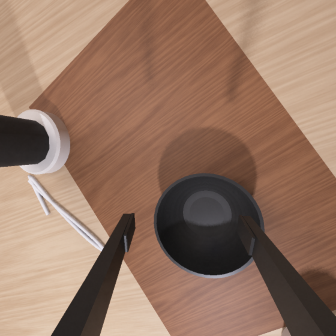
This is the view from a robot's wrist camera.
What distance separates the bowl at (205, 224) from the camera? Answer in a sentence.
Seen from the camera, the bowl at (205, 224) lies at a depth of 214 mm.

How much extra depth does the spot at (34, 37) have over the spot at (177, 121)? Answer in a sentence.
Relative to the spot at (177, 121), the spot at (34, 37) is further back by 40 mm.

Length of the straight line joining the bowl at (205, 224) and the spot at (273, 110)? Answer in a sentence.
Going straight from the bowl at (205, 224) to the spot at (273, 110) covers 146 mm.

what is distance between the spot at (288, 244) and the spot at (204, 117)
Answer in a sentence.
The spot at (288, 244) and the spot at (204, 117) are 169 mm apart.

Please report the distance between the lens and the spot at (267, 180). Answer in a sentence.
Along the camera's viewing axis, the spot at (267, 180) is 196 mm out.

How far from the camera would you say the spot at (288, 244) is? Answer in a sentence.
The range from the camera to the spot at (288, 244) is 197 mm.

